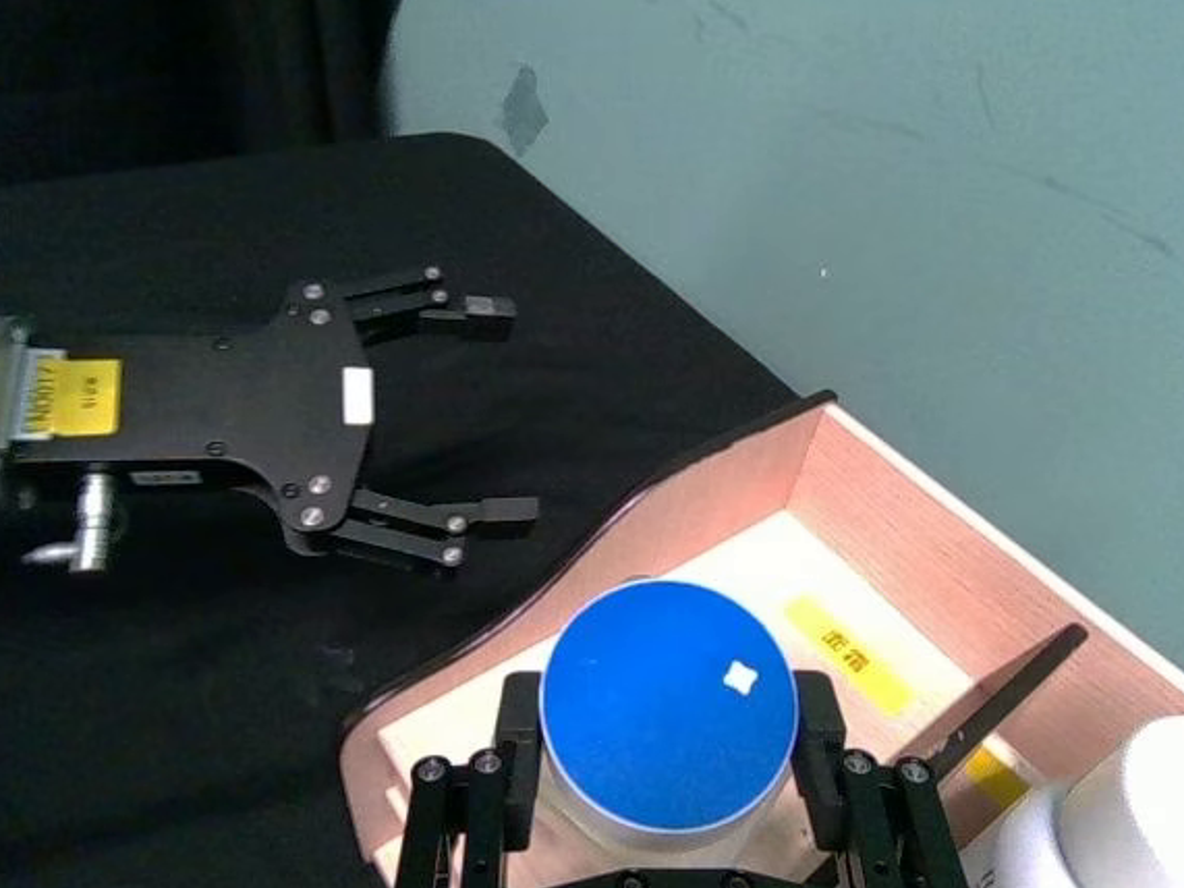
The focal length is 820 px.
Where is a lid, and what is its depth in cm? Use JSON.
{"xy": [664, 698], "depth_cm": 14.7}
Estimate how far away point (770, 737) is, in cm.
14.3
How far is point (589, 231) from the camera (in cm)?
64.6
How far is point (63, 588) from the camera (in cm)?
34.6
